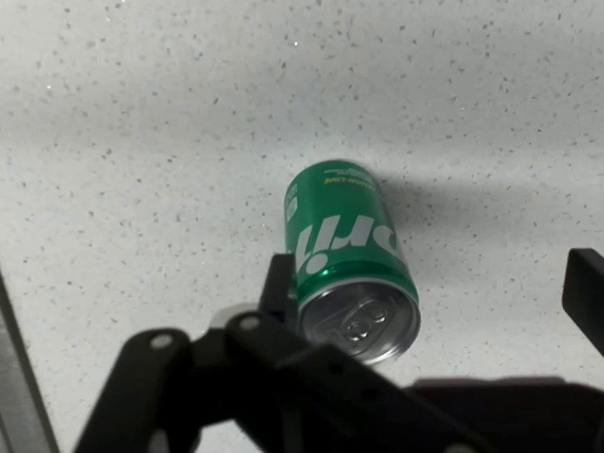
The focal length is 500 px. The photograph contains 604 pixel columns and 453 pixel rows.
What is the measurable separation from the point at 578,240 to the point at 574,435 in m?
0.276

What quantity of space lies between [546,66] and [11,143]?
11.20 inches

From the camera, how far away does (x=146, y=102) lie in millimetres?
260

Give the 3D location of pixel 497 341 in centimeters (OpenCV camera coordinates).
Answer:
(14.5, 8.6, 36.3)

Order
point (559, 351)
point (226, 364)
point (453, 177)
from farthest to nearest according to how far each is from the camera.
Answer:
point (559, 351) → point (453, 177) → point (226, 364)

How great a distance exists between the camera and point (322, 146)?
0.276 meters

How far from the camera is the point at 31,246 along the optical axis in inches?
11.93

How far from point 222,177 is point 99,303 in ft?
0.395

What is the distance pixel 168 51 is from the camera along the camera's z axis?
24.7cm

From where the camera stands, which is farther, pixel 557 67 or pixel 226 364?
pixel 557 67

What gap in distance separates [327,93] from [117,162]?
12.0 centimetres

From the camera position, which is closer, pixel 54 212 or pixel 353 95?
pixel 353 95

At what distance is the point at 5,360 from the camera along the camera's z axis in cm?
34.4

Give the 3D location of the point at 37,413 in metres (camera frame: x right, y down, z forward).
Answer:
(-0.187, 0.133, 0.372)

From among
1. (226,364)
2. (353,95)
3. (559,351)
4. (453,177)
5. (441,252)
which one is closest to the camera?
(226,364)

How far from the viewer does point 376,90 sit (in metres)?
0.260

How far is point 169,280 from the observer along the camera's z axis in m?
0.320

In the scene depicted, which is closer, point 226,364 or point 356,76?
point 226,364

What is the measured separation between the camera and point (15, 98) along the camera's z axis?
25.7 cm

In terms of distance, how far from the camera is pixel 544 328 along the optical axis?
35.8cm

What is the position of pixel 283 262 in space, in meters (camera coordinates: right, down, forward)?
(-0.006, 0.011, 0.153)

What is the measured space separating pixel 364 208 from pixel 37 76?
6.77 inches

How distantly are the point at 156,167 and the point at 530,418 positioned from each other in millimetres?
237
